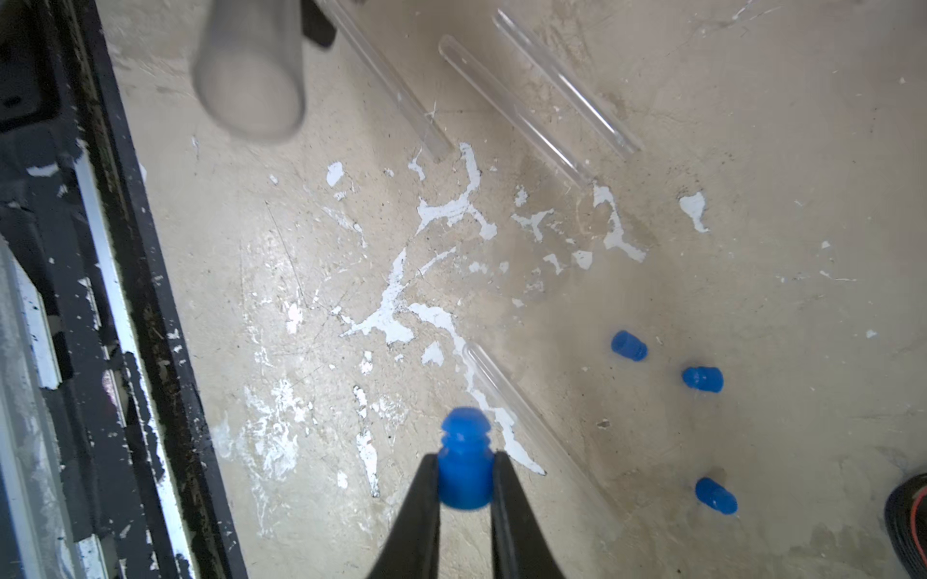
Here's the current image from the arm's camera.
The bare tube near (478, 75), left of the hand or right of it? right
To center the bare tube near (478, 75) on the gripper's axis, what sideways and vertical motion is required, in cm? 1.0cm right, then 11.3cm up
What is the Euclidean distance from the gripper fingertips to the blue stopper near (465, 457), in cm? ~1.5cm
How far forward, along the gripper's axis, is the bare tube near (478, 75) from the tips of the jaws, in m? ~0.231m
